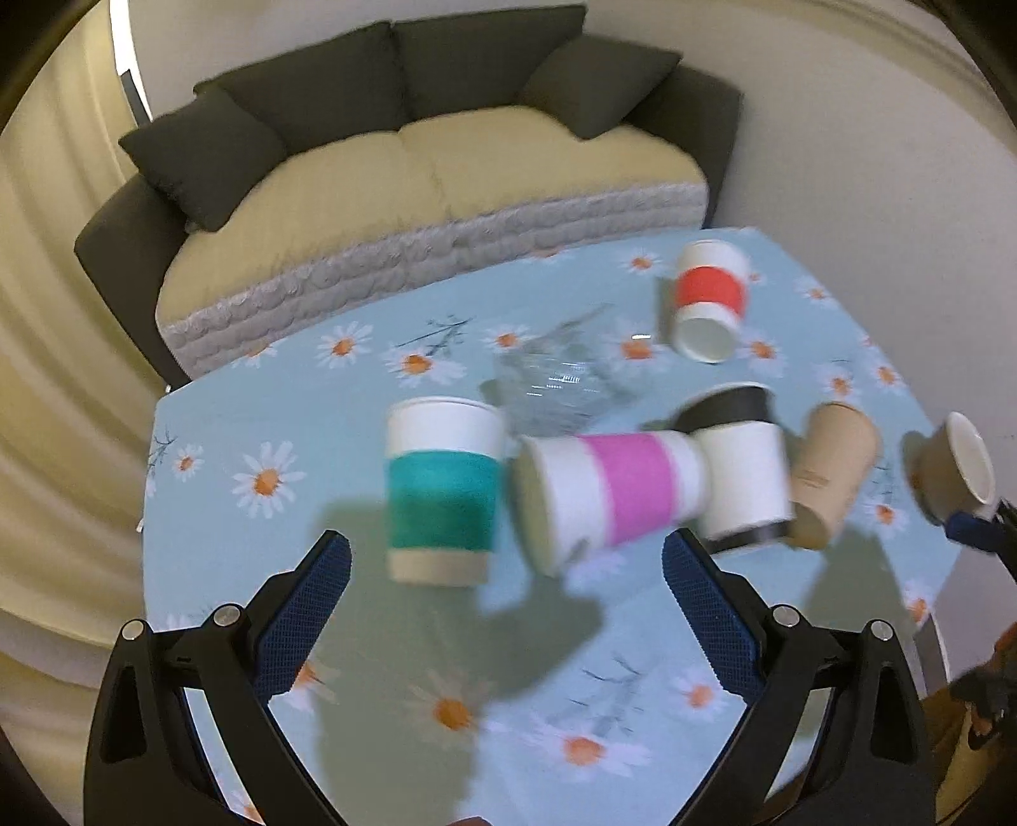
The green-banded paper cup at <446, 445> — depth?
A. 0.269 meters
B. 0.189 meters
B.
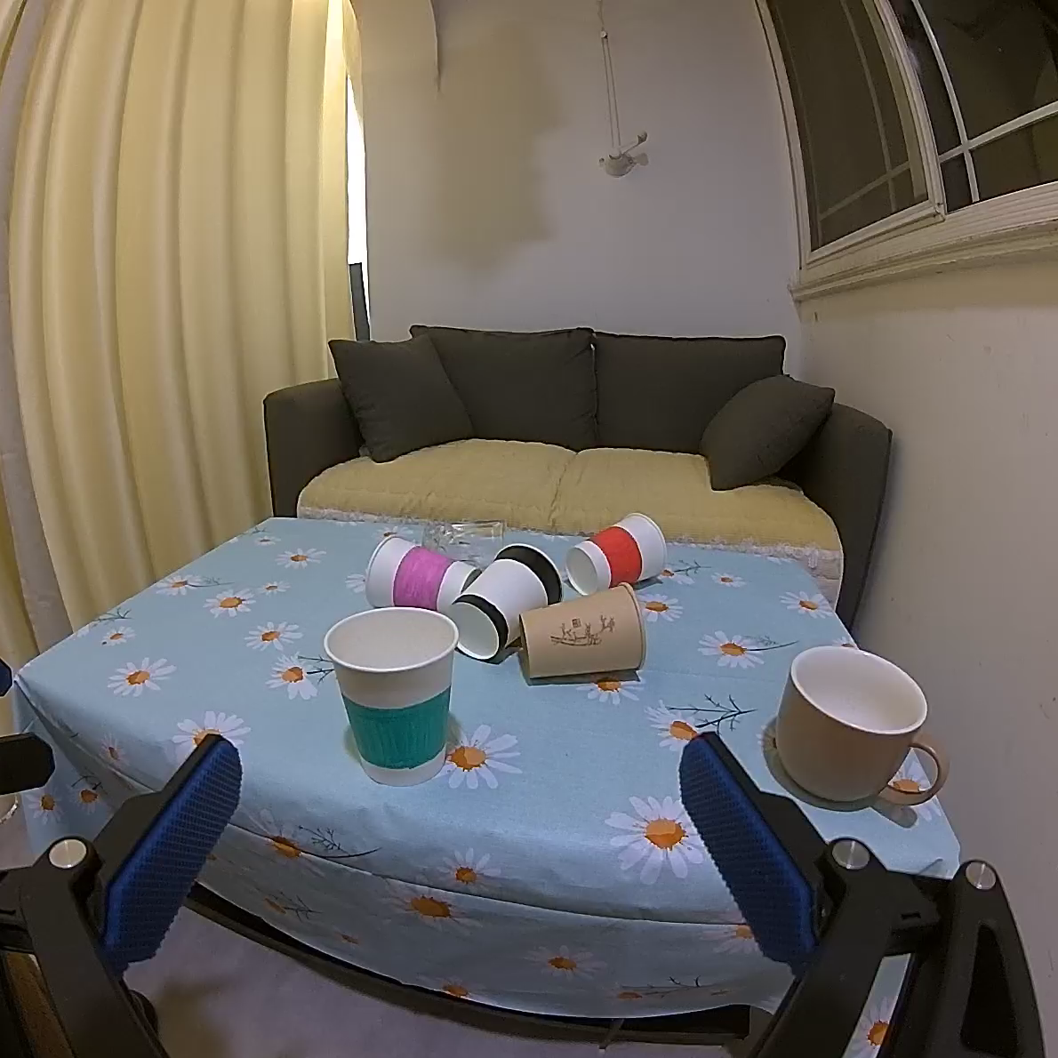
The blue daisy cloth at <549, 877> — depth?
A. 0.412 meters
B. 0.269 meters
B.
